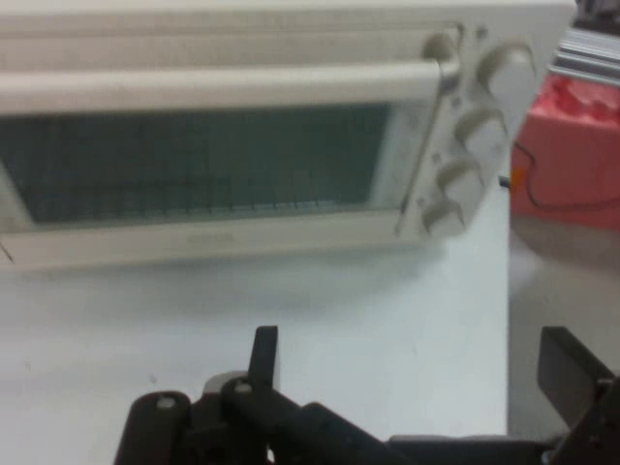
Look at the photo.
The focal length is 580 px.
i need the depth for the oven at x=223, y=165 519 mm
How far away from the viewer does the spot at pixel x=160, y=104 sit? 381 mm
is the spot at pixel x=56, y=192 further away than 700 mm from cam no
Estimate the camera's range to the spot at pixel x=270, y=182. 542 mm
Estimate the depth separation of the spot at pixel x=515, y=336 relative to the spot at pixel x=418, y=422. 665 mm
